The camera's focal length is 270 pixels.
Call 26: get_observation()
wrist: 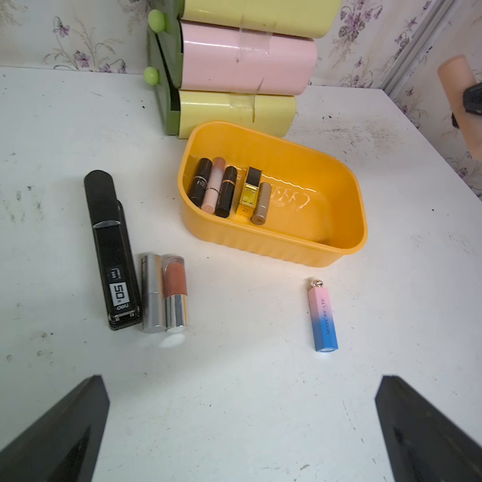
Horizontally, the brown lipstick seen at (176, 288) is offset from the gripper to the left.
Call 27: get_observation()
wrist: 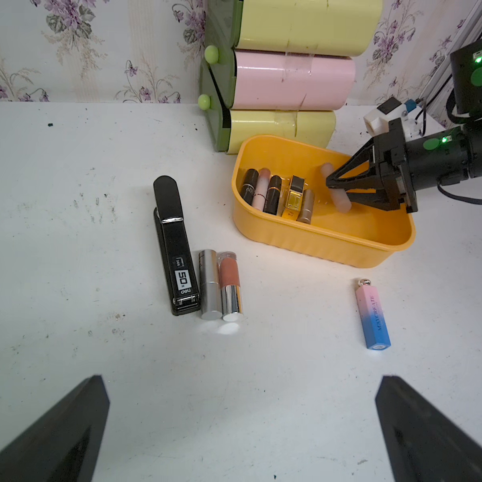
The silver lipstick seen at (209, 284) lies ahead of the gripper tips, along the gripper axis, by eighteen centimetres.
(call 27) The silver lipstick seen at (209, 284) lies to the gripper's left.
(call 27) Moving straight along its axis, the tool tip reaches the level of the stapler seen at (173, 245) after nineteen centimetres.
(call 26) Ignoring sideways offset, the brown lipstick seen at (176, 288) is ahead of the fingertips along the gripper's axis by seventeen centimetres.
